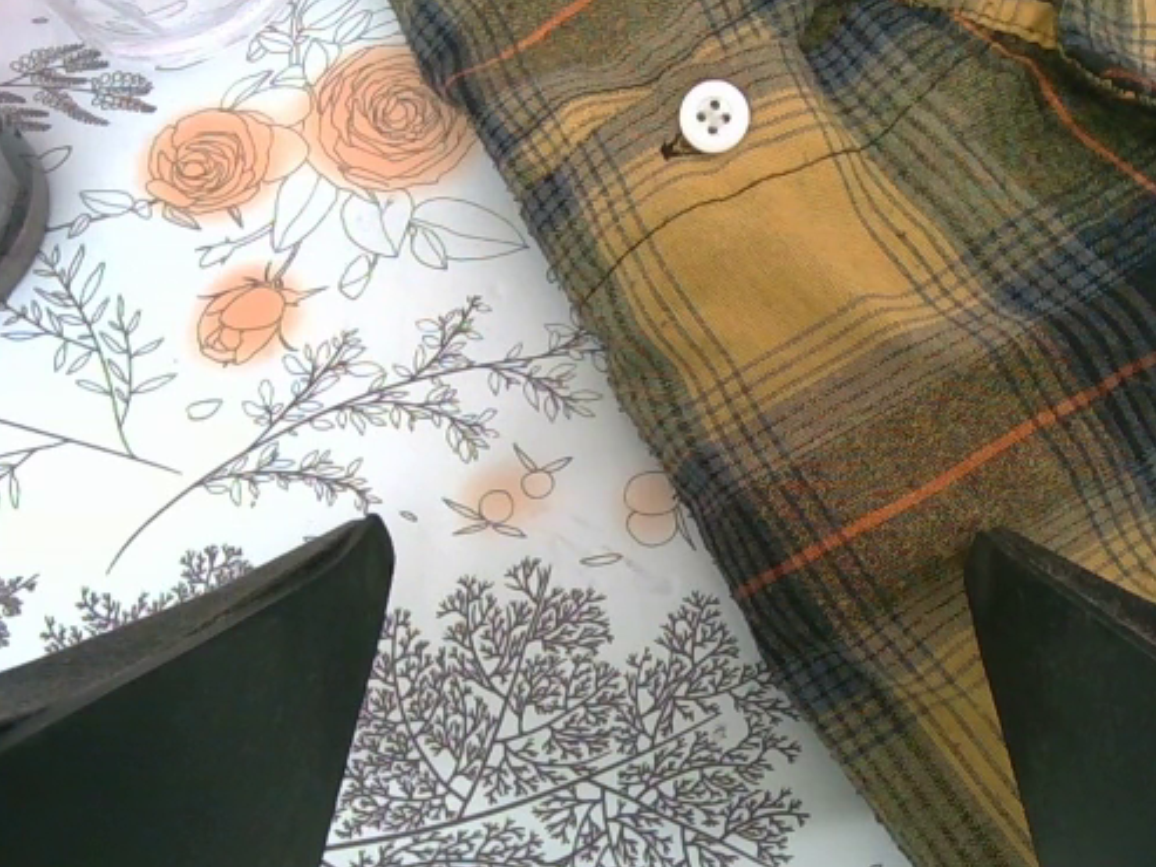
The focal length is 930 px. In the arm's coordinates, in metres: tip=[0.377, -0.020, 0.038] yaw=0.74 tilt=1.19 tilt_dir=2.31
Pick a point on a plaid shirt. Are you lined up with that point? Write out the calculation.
Plaid shirt: at (1061, 263)
Going straight down, the gripper lands at: (678, 577)
Gap right in the picture ≈ 0.065 m
Gap up in the picture ≈ 0.048 m
Picture right, in the arm's axes = (cos(yaw), sin(yaw)) = (cos(0.74), sin(0.74)) = (0.738, 0.674)
Picture up, in the arm's axes = (-sin(yaw), cos(yaw)) = (-0.674, 0.738)
Move = gap right × picture right + gap up × picture up = 0.065 × (0.738, 0.674) + 0.048 × (-0.674, 0.738) = (0.016, 0.079) m
Goal = tip + move = (0.377, -0.020) + (0.016, 0.079) = (0.393, 0.059) m
Distance to move = √(0.016² + 0.079²) = 0.081 m
Lined up (within 0.02 m)? 0.081 ≥ 0.02, so no
